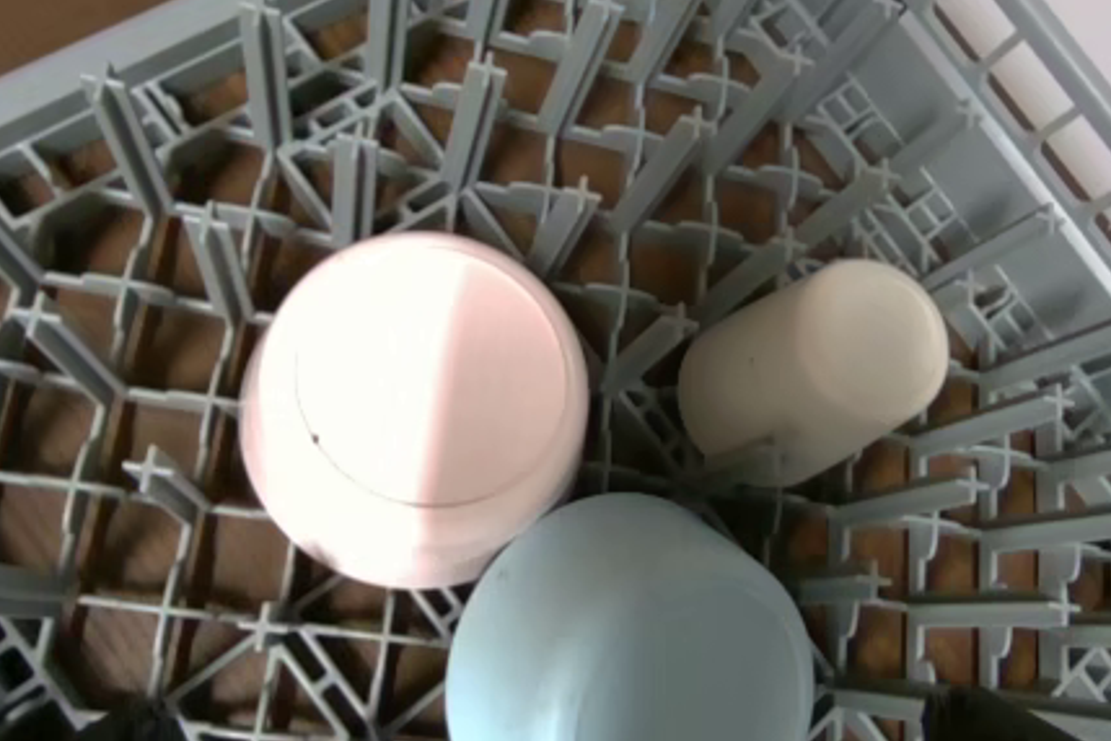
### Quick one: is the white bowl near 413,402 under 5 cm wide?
no

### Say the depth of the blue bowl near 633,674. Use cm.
23.5 cm

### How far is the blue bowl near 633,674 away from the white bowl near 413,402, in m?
0.100 m

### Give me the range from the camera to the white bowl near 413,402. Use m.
0.248 m

